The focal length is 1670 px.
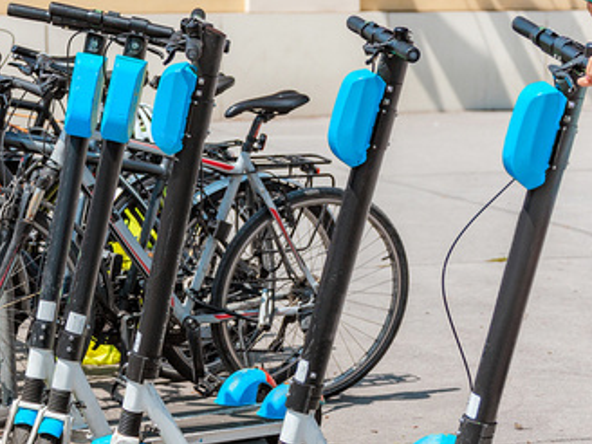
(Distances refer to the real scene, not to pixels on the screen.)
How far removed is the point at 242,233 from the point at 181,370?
610mm

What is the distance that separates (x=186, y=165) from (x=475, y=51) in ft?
42.8

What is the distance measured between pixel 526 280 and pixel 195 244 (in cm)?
251

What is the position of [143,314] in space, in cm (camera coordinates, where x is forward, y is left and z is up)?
(468, 42, -26)

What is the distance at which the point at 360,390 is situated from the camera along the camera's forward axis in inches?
247

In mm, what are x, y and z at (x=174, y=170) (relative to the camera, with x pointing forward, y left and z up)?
(4635, 336, 142)

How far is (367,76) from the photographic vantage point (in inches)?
164

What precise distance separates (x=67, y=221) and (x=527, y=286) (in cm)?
173

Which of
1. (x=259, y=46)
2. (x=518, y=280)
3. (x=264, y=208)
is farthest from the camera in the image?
(x=259, y=46)

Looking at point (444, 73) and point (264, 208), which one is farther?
point (444, 73)

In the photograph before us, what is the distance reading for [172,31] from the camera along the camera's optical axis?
4.88 m

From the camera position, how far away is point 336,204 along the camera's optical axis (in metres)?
6.35

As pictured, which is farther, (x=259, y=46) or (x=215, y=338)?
(x=259, y=46)

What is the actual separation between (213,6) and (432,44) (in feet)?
7.54

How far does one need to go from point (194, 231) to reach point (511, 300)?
250 centimetres

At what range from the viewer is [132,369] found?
4650 mm

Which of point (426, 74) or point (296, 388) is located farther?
point (426, 74)

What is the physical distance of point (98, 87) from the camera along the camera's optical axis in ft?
16.4

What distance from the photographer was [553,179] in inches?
152

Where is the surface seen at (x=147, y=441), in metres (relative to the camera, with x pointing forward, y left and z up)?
(4.92, 0.44, -0.64)

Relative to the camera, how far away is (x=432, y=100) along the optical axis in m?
17.3

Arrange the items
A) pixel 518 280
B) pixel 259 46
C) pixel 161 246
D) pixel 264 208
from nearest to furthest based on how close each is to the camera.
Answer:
pixel 518 280, pixel 161 246, pixel 264 208, pixel 259 46

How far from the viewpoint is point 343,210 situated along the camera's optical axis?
428cm
